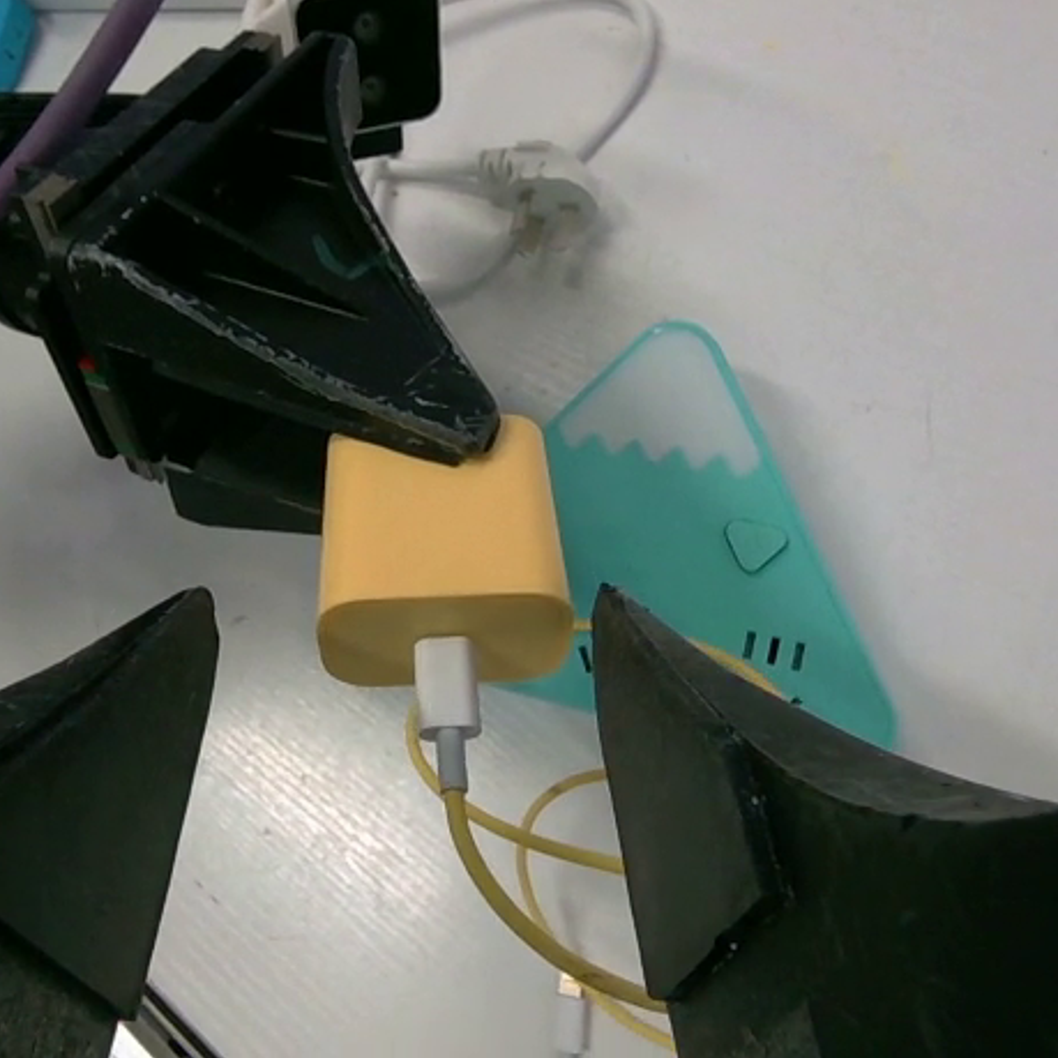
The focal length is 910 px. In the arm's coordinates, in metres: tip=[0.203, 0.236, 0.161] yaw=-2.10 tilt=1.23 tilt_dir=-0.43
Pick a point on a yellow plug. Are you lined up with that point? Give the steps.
Yellow plug: pixel (441, 552)
Spot straight below the gripper: (399, 615)
Offset right in the image ~ 0.006 m
Offset up in the image ~ 0.011 m
Image right, in the arm's axes = (cos(yaw), sin(yaw)) = (cos(-2.10), sin(-2.10)) = (-0.505, -0.863)
Image up, in the arm's axes = (-sin(yaw), cos(yaw)) = (0.863, -0.505)
Move = offset right * image right + offset up * image up = 0.006 * (-0.505, -0.863) + 0.011 * (0.863, -0.505) = (0.006, -0.011) m
New position = tip + move = (0.203, 0.236) + (0.006, -0.011) = (0.209, 0.225) m
Length of the move = sqrt(0.006**2 + (-0.011)**2) = 0.013 m
Lined up (within 0.02 m)? 0.013 < 0.02, so yes
